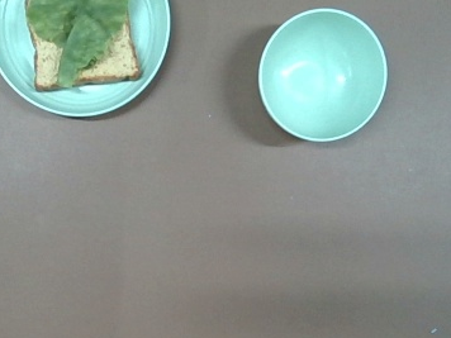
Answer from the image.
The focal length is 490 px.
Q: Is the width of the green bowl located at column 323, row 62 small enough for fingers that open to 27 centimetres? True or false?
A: true
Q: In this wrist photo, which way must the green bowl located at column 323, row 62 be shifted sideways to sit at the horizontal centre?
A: left
